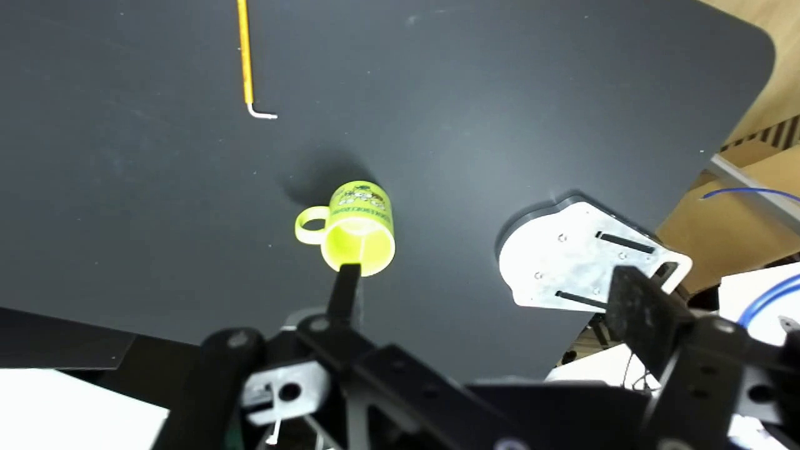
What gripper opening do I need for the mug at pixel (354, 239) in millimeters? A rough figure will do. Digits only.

101

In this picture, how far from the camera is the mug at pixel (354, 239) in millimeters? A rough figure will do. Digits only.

574

